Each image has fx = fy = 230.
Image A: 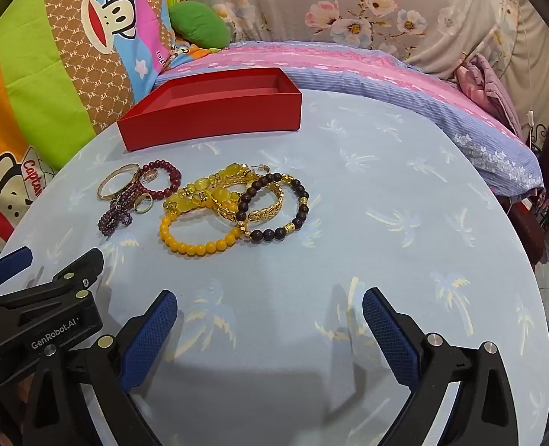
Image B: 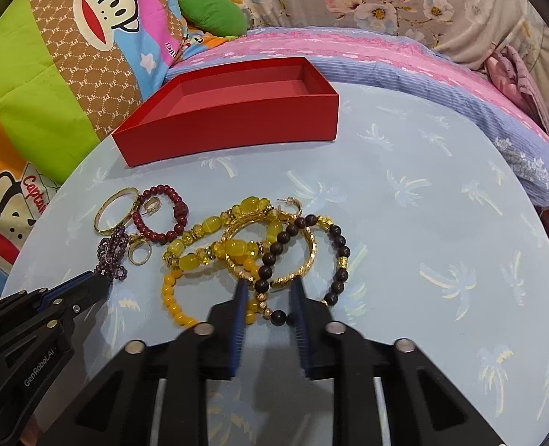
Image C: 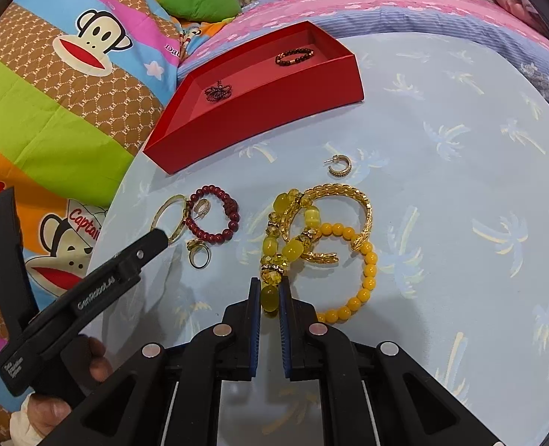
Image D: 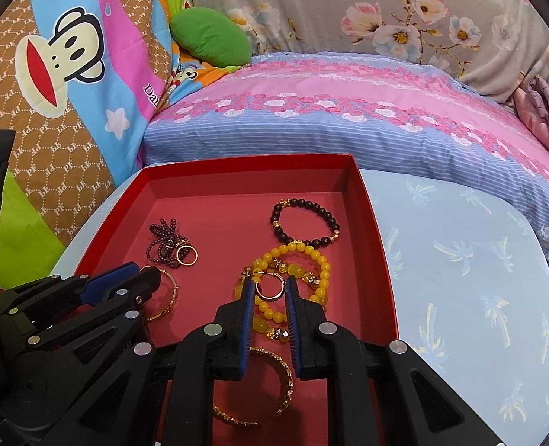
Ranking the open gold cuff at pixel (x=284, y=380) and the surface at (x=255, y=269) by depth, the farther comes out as the surface at (x=255, y=269).
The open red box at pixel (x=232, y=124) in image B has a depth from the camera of 20.1 cm.
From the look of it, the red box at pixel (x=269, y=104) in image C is 19.1 cm from the camera.
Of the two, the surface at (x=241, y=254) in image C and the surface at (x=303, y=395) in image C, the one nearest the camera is the surface at (x=303, y=395) in image C.
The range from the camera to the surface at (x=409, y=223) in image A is 17.1 cm.
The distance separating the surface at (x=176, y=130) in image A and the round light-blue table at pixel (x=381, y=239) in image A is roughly 25.7 cm.
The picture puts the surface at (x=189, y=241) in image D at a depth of 21.5 cm.
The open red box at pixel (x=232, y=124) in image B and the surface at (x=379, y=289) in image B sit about 18.4 cm from each other.
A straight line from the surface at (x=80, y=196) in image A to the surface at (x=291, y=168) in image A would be 25.2 cm long.
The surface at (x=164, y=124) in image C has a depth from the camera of 26.4 cm.
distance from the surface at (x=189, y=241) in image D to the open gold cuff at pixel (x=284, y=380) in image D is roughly 15.3 cm
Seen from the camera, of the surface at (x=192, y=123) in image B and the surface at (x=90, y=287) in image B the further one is the surface at (x=192, y=123) in image B.
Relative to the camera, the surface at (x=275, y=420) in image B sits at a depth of 8.3 cm.
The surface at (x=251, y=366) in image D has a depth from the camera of 13.3 cm.
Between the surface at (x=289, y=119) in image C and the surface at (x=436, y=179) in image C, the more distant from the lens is the surface at (x=289, y=119) in image C.
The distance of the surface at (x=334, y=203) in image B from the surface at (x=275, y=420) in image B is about 14.7 cm.
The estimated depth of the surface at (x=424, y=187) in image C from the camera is 12.9 cm.
